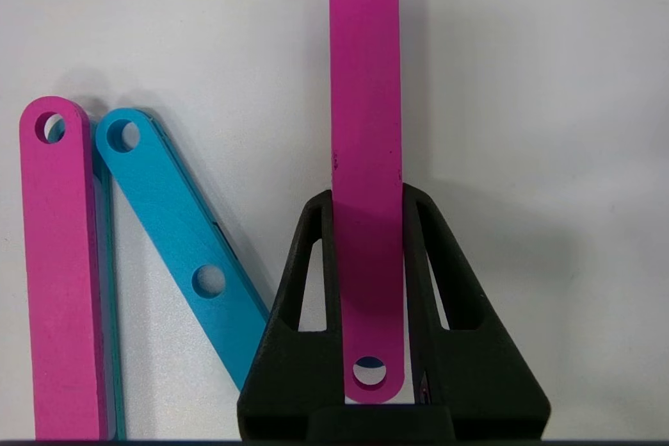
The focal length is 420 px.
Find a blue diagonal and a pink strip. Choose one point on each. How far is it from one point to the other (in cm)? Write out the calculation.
Blue diagonal: at (178, 241), depth ≈ 12.4 cm
Pink strip: at (366, 112), depth ≈ 11.3 cm
Offset across the image ≈ 6.6 cm
Depth offset = 12.4 - 11.3 = 1.1 cm
Straight-line distance = sqrt(offset across the image^2 + depth offset^2) = sqrt(6.6^2 + 1.1^2) = 6.7 cm
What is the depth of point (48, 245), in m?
0.122
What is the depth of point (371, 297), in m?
0.119
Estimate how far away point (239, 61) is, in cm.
12.9
